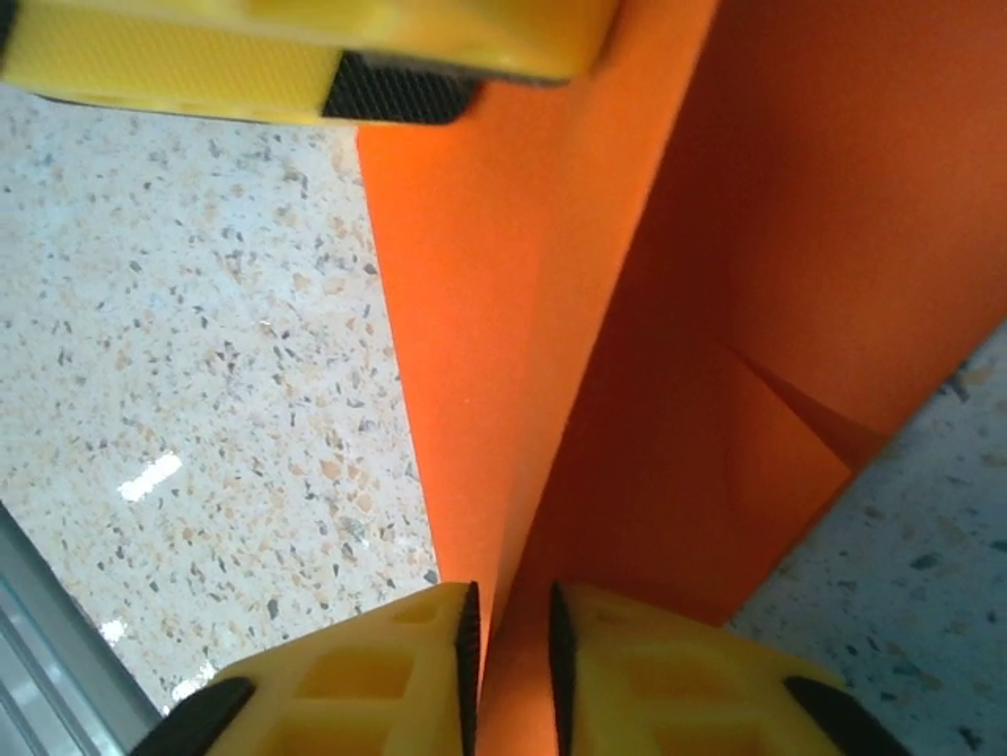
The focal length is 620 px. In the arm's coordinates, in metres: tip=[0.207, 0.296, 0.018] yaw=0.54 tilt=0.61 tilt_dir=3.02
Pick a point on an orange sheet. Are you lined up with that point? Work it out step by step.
Orange sheet: at (669, 318)
Going straight down, the gripper lands at: (519, 609)
Error right in the image ≈ 0.022 m
Error up in the image ≈ 0.044 m
Image right, in the arm's axes = (cos(yaw), sin(yaw)) = (cos(0.54), sin(0.54)) = (0.858, 0.514)
Image up, in the arm's axes = (-sin(yaw), cos(yaw)) = (-0.514, 0.858)
Move = error right × image right + error up × image up = 0.022 × (0.858, 0.514) + 0.044 × (-0.514, 0.858) = (-0.004, 0.049) m
Target = tip + move = (0.207, 0.296) + (-0.004, 0.049) = (0.203, 0.345) m
Length of the move = √((-0.004)² + 0.049²) = 0.049 m
Lined up (within 0.02 m)? 0.049 ≥ 0.02, so no
